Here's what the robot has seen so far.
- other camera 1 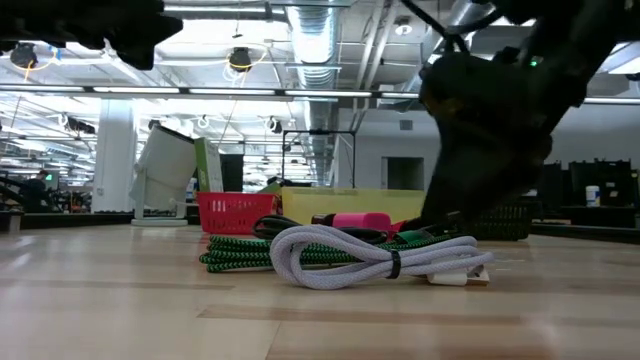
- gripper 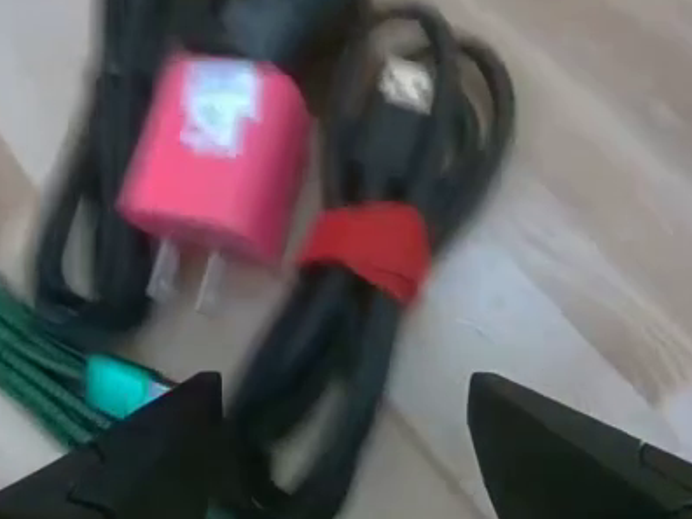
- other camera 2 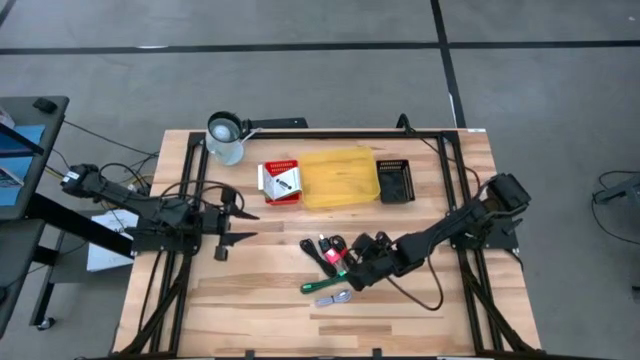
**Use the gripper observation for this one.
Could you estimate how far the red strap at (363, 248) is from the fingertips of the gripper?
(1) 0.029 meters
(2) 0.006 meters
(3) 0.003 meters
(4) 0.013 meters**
(1)

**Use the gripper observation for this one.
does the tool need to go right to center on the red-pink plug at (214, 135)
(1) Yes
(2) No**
(2)

